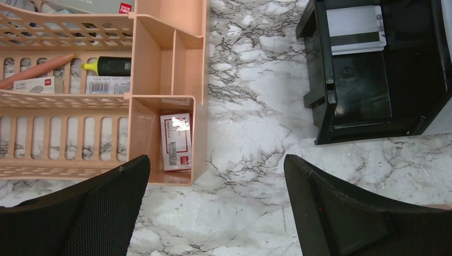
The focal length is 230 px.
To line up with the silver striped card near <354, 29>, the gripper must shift right.
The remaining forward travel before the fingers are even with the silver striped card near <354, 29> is 19.9cm.
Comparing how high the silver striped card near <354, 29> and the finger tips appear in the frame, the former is higher.
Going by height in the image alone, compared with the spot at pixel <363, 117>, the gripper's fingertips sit lower.
